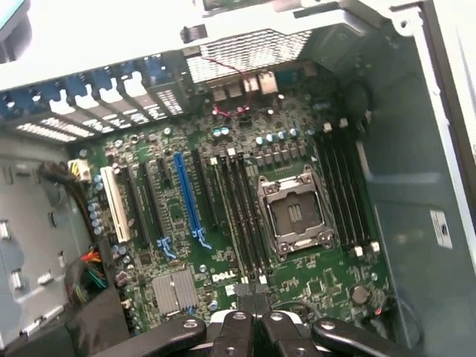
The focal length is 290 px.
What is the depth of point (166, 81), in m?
0.237
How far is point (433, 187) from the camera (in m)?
0.241
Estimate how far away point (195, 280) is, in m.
0.344
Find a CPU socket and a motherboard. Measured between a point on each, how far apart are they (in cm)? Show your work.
CPU socket: at (293, 206), depth ≈ 34.8 cm
Motherboard: at (212, 201), depth ≈ 34.6 cm
Offset in the image plane ≈ 9.6 cm
Depth offset = 34.8 − 34.6 = 0.2 cm
Distance = √(offset in the image plane² + depth offset²) = √(9.6² + 0.2²) = 9.6 cm
